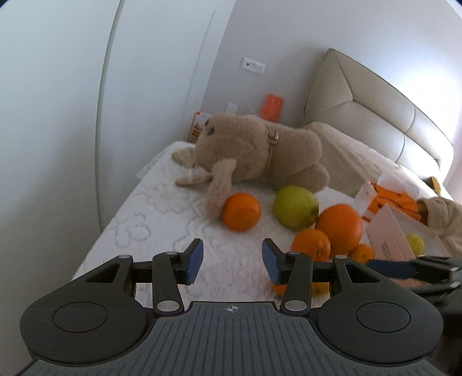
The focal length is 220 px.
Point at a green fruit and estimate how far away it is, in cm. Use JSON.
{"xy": [296, 206], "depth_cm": 27.0}
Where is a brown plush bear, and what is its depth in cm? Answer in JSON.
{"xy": [234, 149], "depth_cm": 28.4}
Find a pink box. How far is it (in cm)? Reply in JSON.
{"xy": [389, 229], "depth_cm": 29.1}
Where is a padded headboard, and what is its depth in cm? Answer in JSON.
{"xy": [348, 98], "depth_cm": 127.5}
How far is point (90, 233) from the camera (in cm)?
54.5
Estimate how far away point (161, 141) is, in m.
0.984
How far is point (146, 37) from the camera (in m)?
0.449
